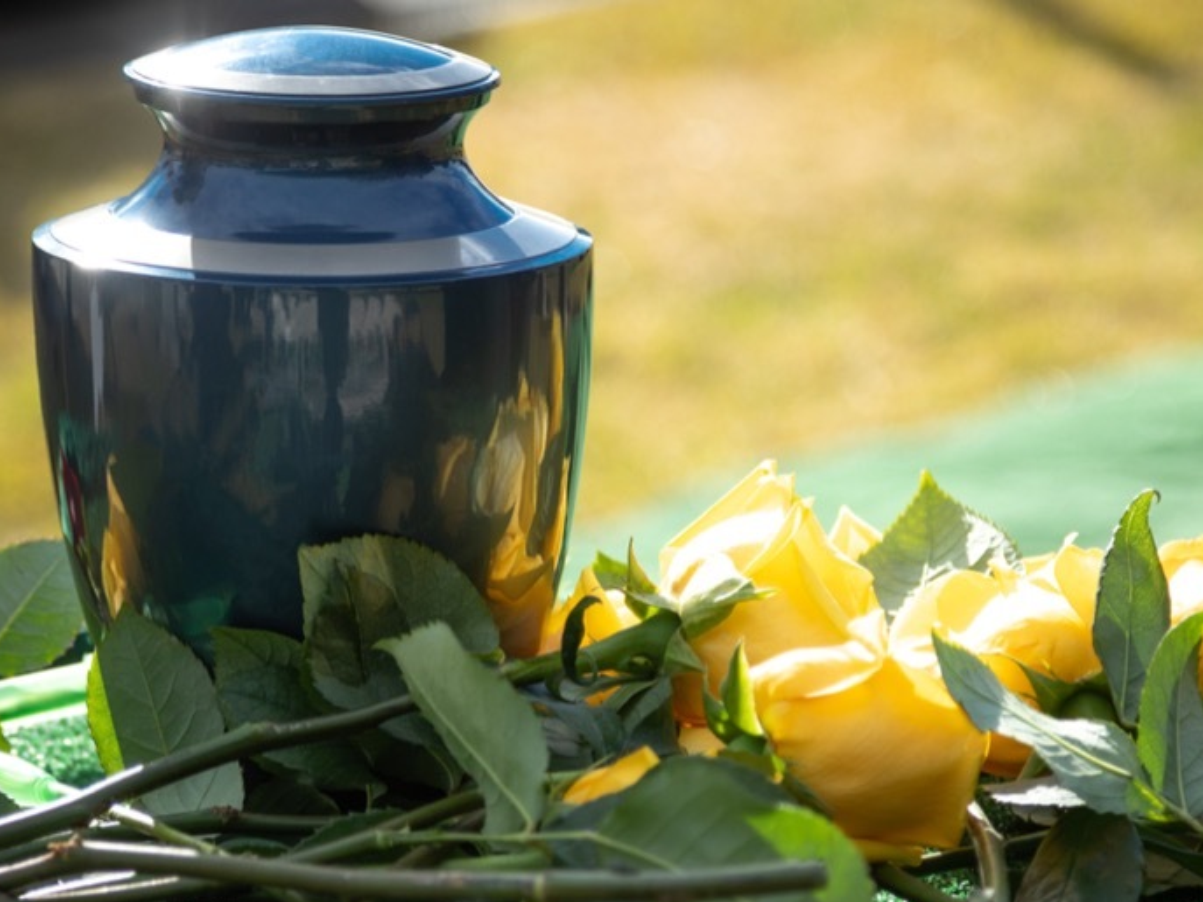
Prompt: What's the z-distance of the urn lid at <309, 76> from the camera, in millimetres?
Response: approx. 908 millimetres

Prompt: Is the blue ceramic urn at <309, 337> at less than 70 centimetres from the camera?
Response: no

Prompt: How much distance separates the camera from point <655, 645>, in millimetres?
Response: approx. 875 millimetres

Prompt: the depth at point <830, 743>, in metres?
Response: approx. 0.841 metres

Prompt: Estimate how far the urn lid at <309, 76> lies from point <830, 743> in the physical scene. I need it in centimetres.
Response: approx. 24.4 centimetres

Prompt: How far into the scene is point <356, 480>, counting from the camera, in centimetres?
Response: approx. 91.4 centimetres

